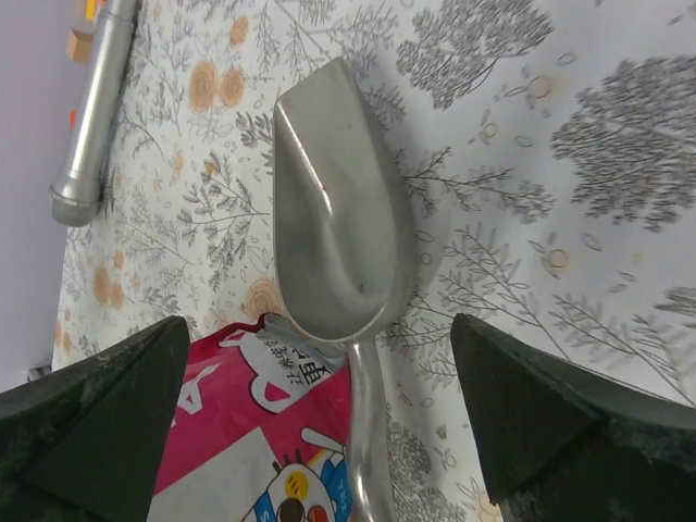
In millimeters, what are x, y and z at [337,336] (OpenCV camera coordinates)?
(-6, 38, 237)

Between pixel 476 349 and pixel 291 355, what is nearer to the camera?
pixel 476 349

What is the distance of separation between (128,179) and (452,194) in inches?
13.72

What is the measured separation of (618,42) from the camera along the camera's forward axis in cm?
18.3

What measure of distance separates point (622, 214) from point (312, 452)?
170mm

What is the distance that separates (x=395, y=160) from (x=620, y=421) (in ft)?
0.64

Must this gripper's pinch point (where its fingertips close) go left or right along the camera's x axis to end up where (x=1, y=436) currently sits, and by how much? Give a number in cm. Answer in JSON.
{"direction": "left", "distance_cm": 3.8}

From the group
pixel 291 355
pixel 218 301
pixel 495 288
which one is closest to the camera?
pixel 495 288

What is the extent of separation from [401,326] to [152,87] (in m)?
0.33

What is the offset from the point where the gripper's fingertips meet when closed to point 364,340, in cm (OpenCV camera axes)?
(1.7, 1.8, 7.7)

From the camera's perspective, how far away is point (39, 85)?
55.3cm

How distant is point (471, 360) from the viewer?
0.13m

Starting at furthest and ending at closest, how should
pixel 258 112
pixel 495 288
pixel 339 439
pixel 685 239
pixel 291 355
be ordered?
pixel 258 112
pixel 291 355
pixel 339 439
pixel 495 288
pixel 685 239

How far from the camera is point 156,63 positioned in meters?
0.41

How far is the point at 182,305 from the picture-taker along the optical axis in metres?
0.39

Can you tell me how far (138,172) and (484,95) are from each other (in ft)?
1.12

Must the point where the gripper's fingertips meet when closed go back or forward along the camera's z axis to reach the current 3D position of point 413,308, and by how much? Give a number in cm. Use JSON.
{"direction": "forward", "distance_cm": 9.5}

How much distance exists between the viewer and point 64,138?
59.7 centimetres

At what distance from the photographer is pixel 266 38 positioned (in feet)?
1.03

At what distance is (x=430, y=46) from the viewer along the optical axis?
0.769 feet

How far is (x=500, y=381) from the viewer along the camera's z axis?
0.367 ft

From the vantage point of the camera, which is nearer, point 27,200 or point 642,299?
point 642,299

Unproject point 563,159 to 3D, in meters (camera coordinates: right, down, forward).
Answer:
(0.088, -0.041, 0.197)

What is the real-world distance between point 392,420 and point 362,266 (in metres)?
0.09

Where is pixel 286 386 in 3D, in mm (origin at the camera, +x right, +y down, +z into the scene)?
(-32, 65, 241)

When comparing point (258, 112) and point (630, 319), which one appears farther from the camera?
point (258, 112)

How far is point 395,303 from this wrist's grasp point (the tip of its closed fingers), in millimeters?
77
